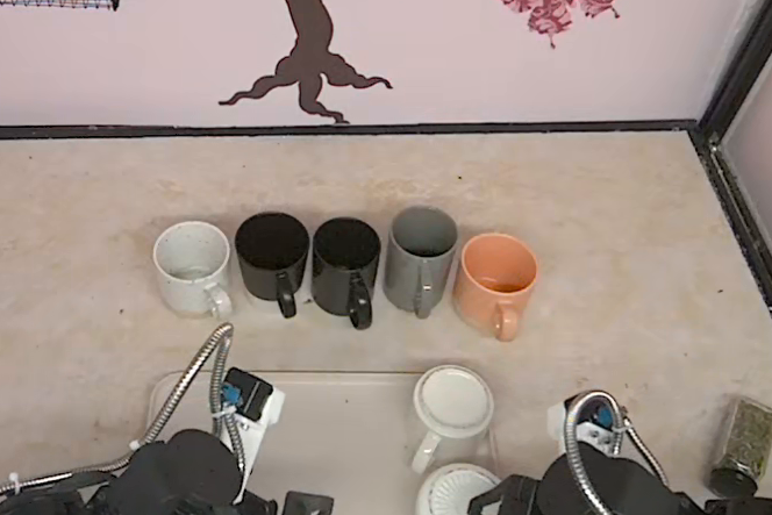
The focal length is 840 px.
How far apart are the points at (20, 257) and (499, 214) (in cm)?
64.1
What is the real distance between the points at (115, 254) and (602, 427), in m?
0.653
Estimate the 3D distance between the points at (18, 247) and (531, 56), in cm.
75.6
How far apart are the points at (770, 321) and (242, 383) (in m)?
0.749
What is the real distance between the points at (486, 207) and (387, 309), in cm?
23.0
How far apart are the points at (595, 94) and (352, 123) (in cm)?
36.5
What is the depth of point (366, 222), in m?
1.004
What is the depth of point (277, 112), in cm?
124.8
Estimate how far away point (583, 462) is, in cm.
53.2
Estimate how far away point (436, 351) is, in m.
1.003
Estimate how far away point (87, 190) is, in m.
1.181
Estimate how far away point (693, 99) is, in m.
1.275
